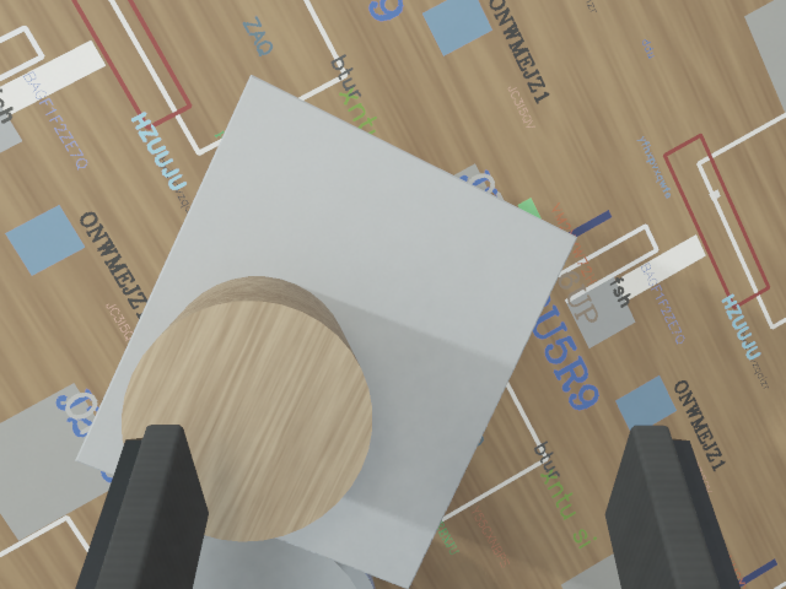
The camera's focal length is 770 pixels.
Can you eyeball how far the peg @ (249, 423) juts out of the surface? 5.2 centimeters.
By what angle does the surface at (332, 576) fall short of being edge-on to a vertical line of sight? 90 degrees.
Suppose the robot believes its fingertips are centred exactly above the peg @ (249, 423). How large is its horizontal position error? 2.4 centimeters.
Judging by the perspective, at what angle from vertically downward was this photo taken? 11 degrees.
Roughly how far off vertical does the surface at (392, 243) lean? 90 degrees.
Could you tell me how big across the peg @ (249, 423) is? 4.7 centimeters.
